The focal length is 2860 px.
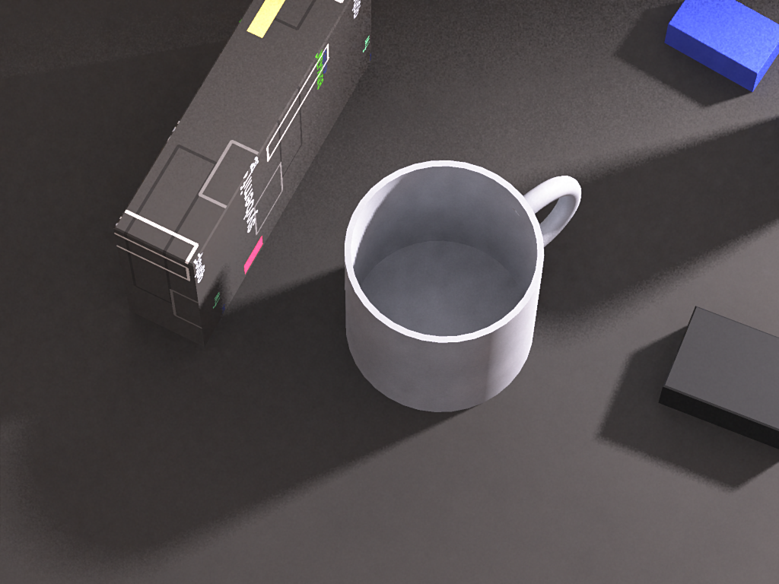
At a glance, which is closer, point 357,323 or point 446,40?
point 357,323

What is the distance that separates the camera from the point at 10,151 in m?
1.434

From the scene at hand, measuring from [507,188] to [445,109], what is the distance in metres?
0.126

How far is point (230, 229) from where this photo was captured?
133.6 centimetres

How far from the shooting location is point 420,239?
4.616 feet

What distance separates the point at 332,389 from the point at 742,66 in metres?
0.264

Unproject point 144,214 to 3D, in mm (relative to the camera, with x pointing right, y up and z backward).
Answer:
(-112, 35, -1312)

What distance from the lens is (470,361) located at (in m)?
1.325

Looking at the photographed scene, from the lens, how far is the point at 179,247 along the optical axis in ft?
4.284

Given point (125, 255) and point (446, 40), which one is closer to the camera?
point (125, 255)

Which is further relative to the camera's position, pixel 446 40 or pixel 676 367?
pixel 446 40

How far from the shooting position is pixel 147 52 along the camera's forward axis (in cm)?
145.6

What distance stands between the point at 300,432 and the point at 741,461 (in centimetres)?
21.2

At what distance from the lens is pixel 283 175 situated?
4.551ft

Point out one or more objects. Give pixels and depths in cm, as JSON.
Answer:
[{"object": "box", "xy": [238, 158], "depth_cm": 132.4}]

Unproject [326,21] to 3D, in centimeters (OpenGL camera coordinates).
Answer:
(-3.0, 12.8, -135.3)

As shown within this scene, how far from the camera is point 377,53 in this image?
1457 millimetres

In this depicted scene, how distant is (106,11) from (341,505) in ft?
0.961
